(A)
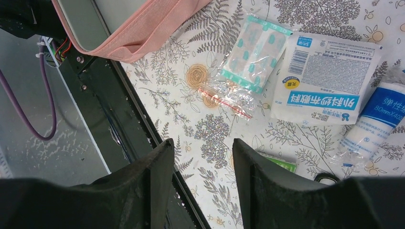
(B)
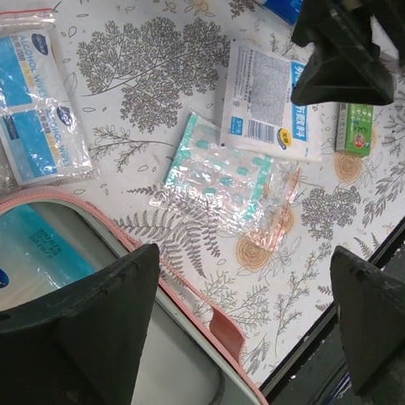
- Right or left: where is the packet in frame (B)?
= right
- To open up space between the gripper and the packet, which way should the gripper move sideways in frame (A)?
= left
